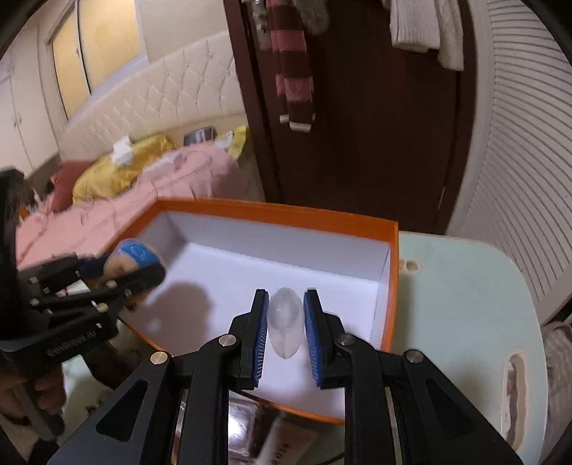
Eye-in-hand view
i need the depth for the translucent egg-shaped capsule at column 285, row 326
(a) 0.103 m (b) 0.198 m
a
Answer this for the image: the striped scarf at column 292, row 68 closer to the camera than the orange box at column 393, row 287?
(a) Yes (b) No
b
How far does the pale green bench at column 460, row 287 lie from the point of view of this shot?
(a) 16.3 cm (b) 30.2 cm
a
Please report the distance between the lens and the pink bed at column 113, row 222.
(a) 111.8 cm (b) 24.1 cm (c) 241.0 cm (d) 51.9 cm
d
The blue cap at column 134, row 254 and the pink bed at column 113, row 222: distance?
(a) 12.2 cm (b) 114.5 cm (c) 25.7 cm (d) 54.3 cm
d
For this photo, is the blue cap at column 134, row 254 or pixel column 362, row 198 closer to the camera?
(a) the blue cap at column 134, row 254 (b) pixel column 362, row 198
a
